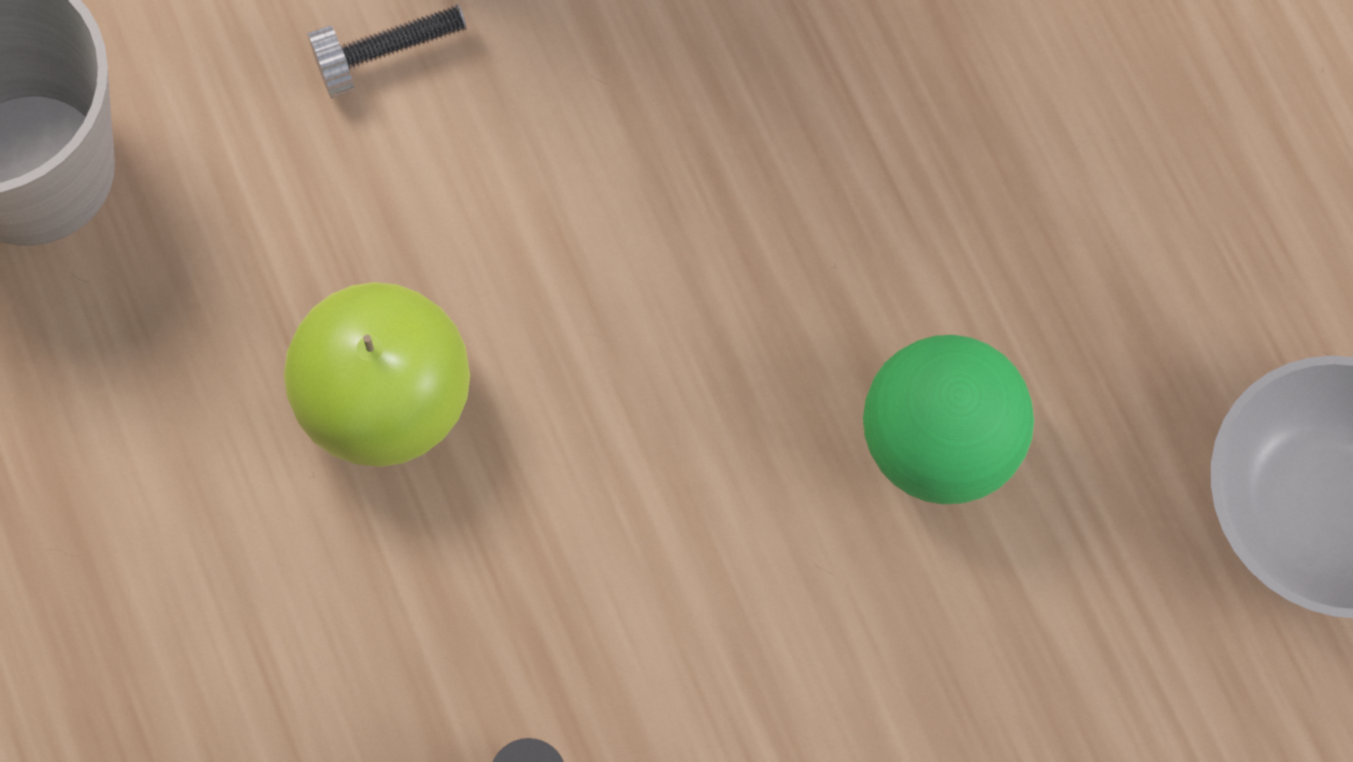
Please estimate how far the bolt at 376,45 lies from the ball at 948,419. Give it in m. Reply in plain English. distance from the bolt at 376,45 to the ball at 948,419 is roughly 0.240 m
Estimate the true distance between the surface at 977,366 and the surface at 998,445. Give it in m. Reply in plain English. The surface at 977,366 and the surface at 998,445 sit about 0.026 m from each other.
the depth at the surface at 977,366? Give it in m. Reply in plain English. The distance from the camera to the surface at 977,366 is 0.768 m.
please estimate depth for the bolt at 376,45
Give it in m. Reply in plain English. The camera sees the bolt at 376,45 at a depth of 0.835 m.
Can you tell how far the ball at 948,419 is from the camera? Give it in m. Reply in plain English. The scene depth at the ball at 948,419 is 0.761 m.
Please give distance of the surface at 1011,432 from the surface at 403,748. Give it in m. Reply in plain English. The distance separating the surface at 1011,432 and the surface at 403,748 is roughly 0.220 m.
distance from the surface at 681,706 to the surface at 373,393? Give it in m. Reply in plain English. As the crow flies, the surface at 681,706 to the surface at 373,393 is 0.143 m.
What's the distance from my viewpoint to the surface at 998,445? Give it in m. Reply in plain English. The distance from the camera to the surface at 998,445 is 0.766 m.
